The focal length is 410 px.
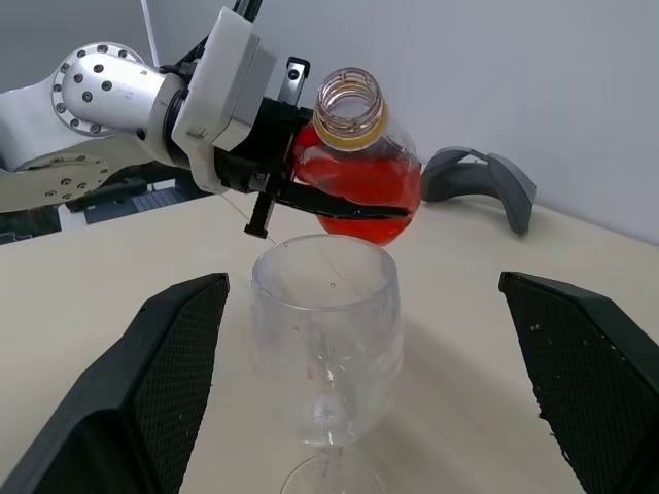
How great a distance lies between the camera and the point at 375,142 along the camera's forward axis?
198mm

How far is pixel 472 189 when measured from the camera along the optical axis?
613mm

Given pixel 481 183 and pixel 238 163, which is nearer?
pixel 238 163

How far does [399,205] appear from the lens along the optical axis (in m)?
0.226

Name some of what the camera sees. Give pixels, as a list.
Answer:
- empty wine glass [326, 341]

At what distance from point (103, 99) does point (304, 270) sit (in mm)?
154

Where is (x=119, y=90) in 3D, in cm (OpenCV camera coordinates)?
(-11.5, -8.8, 22.6)

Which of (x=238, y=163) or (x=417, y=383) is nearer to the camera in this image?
(x=238, y=163)

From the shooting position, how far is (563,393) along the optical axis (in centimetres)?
7.6

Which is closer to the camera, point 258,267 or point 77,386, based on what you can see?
point 77,386

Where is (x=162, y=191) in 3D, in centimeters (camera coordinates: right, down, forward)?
(-39.4, -13.3, 98.3)

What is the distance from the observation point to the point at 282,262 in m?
0.183

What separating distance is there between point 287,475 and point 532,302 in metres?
0.244

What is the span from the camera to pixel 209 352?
8.7 cm

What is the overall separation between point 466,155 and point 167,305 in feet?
1.886

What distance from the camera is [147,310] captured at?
74 millimetres

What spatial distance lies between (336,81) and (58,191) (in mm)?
193

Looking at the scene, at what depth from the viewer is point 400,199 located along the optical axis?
0.224m
